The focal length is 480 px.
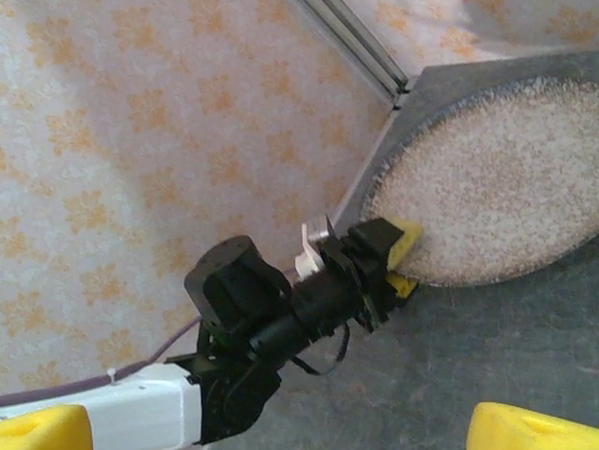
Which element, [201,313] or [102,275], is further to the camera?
[102,275]

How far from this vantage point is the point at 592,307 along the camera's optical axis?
39.5cm

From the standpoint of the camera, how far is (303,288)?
1.460 ft

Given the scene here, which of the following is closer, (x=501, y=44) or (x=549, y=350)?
(x=549, y=350)

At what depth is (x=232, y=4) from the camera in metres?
0.616

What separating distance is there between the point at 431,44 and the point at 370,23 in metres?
0.092

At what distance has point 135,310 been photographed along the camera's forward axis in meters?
0.625

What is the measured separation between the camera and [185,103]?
609 millimetres

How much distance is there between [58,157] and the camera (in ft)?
1.767

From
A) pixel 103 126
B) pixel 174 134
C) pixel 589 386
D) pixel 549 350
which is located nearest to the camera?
pixel 589 386

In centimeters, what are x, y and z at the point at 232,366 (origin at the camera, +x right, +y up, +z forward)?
(-5.7, -11.8, 39.4)

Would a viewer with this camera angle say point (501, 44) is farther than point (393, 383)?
Yes

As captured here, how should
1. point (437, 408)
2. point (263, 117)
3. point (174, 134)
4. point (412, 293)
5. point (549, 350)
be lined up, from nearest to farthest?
point (549, 350) → point (437, 408) → point (412, 293) → point (174, 134) → point (263, 117)

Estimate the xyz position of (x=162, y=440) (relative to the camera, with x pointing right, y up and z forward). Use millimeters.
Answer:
(-106, -166, 356)

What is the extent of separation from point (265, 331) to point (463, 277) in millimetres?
181

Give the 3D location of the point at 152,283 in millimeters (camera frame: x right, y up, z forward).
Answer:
(-197, -79, 631)

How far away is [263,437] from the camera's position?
1.886 ft

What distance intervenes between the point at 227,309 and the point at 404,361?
0.679 feet

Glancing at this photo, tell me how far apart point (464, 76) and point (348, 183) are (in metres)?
0.233

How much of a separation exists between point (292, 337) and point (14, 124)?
37.9 cm

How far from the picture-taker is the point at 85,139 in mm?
551

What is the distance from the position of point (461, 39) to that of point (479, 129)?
0.501 feet

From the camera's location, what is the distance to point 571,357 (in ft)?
1.270
